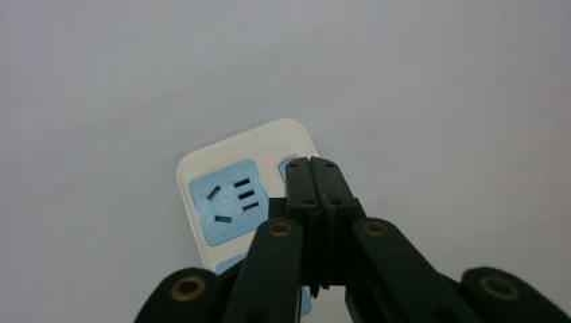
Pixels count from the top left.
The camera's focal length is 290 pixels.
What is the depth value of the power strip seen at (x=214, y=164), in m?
0.15
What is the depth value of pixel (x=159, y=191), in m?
0.17
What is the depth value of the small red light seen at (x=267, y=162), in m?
0.15
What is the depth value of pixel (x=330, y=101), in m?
0.19
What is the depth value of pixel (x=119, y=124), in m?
0.19
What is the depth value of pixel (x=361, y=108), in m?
0.19
